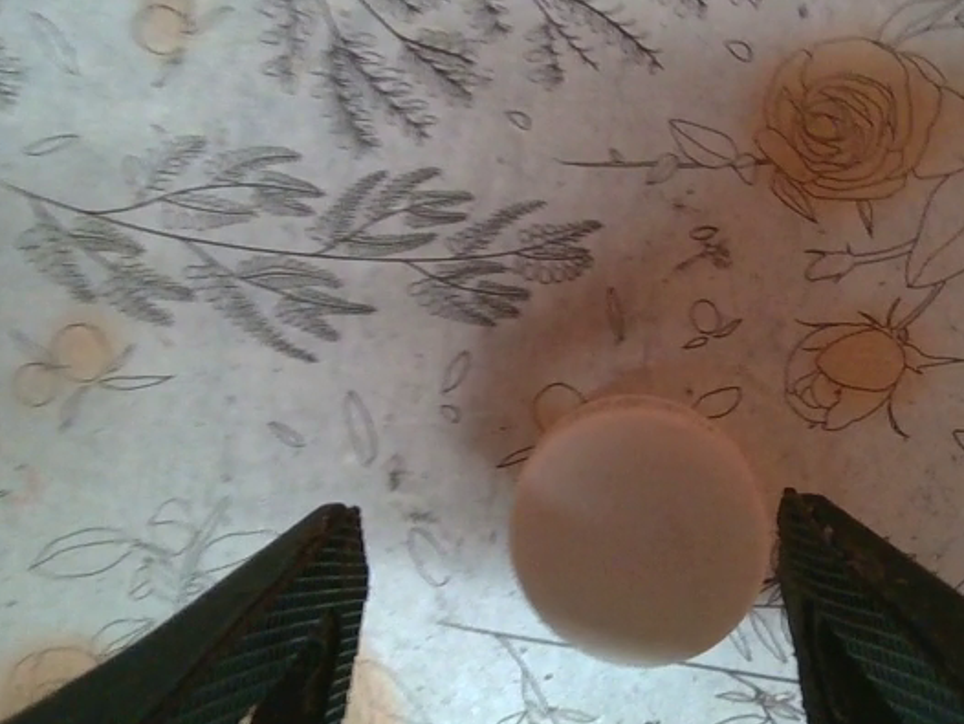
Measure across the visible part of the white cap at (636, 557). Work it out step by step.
Physical span ≈ 4.0 cm
Endpoints: (621, 663), (661, 398)
Span in the image = sqrt((661 - 621)^2 + (663 - 398)^2) = 268 px
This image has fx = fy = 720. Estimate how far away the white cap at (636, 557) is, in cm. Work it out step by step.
Distance from the camera = focal length * physical span / span in the image = 720 * 4.0 / 268 = 10.7 cm
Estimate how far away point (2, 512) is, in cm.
13.1
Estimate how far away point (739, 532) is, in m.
0.104
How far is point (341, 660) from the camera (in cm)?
8.6
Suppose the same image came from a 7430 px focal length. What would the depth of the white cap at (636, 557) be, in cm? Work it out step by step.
Distance from the camera = focal length * physical span / span in the image = 7430 * 4.0 / 268 = 110.9 cm
